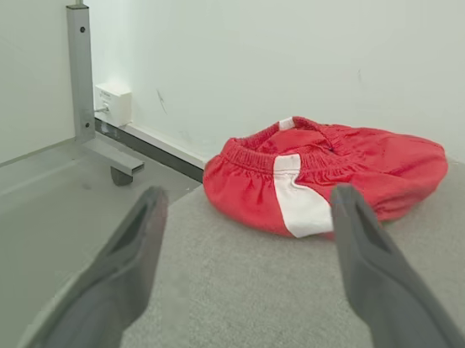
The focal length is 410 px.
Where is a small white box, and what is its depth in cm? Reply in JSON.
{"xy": [110, 92], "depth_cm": 102.5}
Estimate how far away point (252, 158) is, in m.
0.36
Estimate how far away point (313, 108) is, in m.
0.78
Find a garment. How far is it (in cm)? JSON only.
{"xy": [278, 168], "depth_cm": 35.6}
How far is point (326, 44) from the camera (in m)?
0.73
